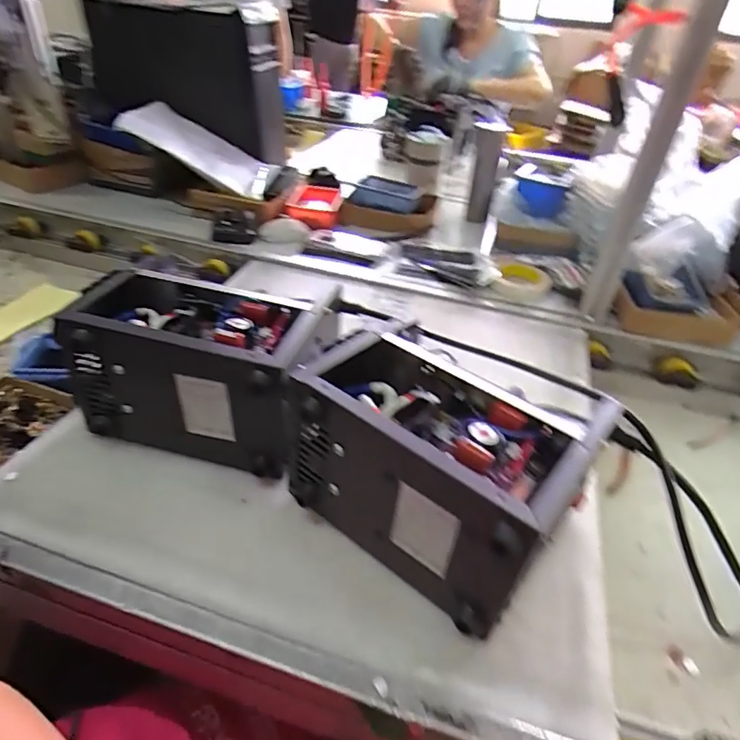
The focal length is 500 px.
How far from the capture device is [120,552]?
0.444 metres

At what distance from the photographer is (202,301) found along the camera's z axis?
0.530 metres

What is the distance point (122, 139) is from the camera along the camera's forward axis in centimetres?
100.0

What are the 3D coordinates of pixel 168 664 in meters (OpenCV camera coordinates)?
(-0.180, 0.263, 0.447)

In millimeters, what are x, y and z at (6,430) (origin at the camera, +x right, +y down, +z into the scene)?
(-440, 73, 603)

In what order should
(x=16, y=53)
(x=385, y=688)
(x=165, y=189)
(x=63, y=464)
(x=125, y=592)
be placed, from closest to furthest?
(x=385, y=688) → (x=125, y=592) → (x=63, y=464) → (x=16, y=53) → (x=165, y=189)

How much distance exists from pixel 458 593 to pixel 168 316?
0.391 metres

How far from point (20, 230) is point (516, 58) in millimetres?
1481

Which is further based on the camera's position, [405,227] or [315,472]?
[405,227]

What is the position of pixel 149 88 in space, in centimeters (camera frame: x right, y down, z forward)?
(-50.7, -64.6, 113.5)

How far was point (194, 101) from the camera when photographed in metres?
1.105

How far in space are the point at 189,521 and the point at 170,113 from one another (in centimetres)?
90.1

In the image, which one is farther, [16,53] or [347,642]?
[16,53]

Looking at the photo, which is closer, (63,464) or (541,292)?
(63,464)

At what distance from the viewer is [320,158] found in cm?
151.5

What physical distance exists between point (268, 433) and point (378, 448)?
141 mm

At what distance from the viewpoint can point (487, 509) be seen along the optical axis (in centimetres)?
34.2

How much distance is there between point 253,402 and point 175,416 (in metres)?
0.096

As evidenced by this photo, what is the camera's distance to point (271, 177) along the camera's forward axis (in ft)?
3.568

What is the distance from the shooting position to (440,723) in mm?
358

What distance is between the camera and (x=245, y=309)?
530mm

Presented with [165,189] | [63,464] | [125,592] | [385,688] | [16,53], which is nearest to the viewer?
[385,688]

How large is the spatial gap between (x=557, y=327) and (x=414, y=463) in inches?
20.58
